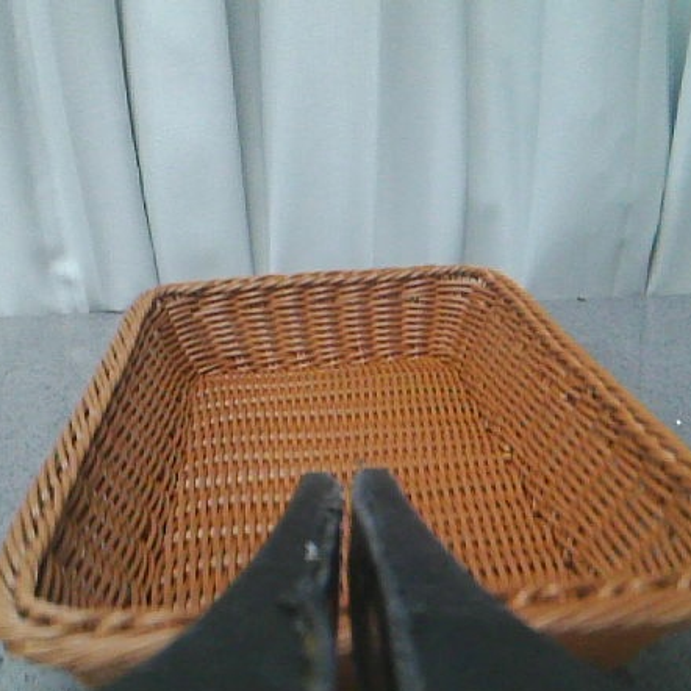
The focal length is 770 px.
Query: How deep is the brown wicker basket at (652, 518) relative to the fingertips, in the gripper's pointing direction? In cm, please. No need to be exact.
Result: 15 centimeters from the fingertips.
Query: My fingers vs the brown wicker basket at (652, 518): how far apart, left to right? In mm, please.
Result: 118 millimeters right, more or less.
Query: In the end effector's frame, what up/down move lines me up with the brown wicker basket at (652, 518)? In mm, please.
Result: The gripper should go 89 millimeters down.
